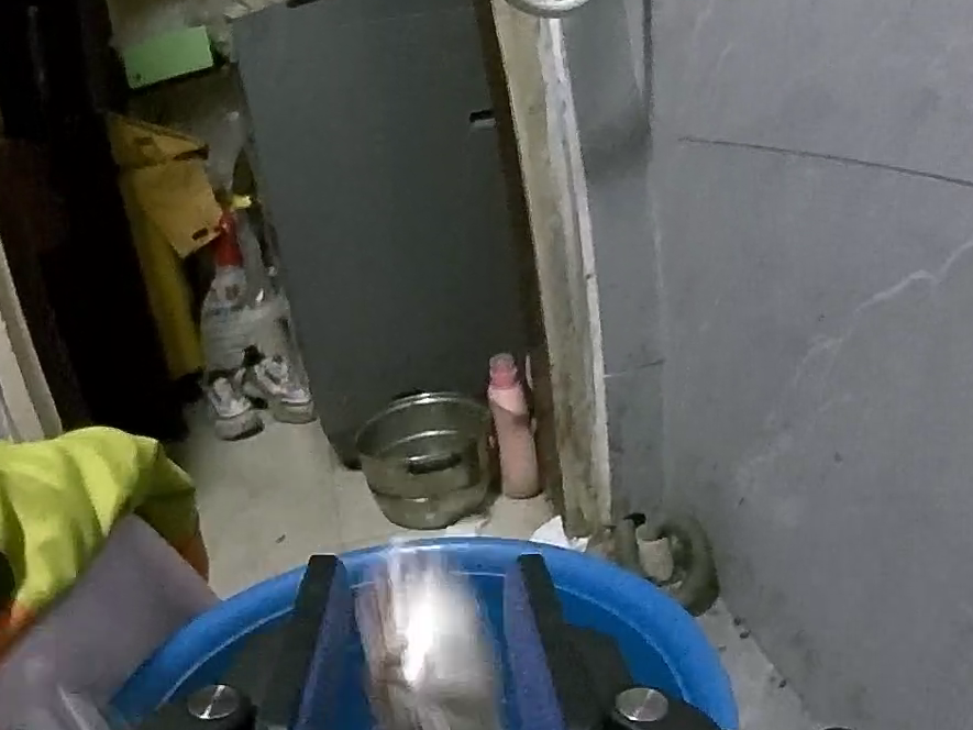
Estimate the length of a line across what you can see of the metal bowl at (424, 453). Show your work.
Real span ≈ 20.8 cm
Edges: (361, 465), (491, 456)
Span in pixels = √((491 - 361)² + (465 - 456)²) = 130 px
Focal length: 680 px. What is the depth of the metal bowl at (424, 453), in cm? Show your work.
Depth = focal length · real span / span in pixels = 680 · 20.8 / 130 = 108.8 cm
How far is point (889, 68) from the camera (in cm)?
33.9
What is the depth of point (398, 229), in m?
1.12
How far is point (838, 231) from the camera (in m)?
0.46
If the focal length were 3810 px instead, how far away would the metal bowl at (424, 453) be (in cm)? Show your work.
Depth = focal length · real span / span in pixels = 3810 · 20.8 / 130 = 609.6 cm
